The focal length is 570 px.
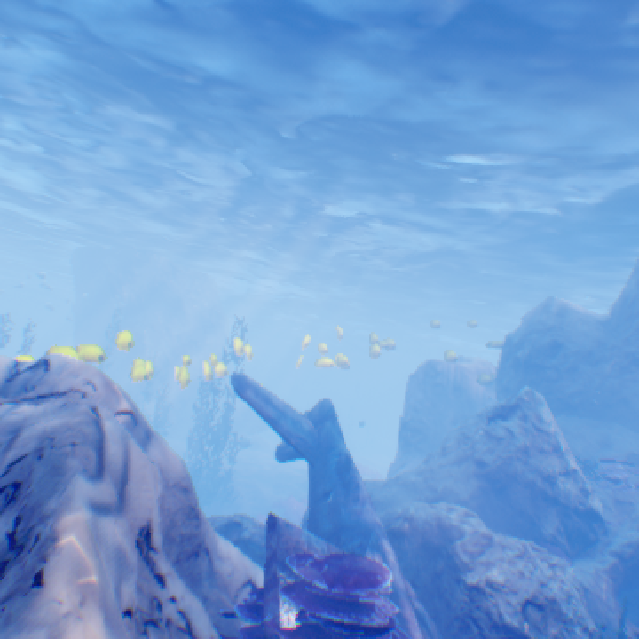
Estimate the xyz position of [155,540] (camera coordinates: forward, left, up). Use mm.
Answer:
(5748, 1528, -2010)

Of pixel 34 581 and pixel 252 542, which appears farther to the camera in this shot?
pixel 252 542

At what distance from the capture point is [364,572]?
22.5 feet

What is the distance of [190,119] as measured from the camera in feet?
62.5

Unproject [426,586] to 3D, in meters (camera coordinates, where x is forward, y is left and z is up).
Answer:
(10.17, -1.81, -4.34)

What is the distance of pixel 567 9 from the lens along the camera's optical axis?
11.0 meters

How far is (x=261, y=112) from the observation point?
17711 mm

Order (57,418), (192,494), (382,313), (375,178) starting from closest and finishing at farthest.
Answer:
(57,418) < (192,494) < (375,178) < (382,313)

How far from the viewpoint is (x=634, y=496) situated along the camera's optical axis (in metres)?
13.1

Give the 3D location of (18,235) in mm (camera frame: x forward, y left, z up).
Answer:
(43277, 22737, 6671)

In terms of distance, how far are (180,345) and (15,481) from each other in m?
38.7

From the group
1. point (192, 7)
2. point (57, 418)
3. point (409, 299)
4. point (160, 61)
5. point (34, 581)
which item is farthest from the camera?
point (409, 299)

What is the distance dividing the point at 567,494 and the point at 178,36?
570 inches

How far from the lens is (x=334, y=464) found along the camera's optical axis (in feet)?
39.0

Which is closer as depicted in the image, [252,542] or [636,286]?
[252,542]

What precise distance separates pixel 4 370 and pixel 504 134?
1467 centimetres

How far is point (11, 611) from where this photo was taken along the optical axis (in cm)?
374

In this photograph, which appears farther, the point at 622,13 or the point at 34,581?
the point at 622,13

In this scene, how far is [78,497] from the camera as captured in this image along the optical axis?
4423mm

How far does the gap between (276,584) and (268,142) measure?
631 inches

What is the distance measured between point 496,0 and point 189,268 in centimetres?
3662

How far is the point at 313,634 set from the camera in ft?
21.8

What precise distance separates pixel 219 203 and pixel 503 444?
1947 centimetres
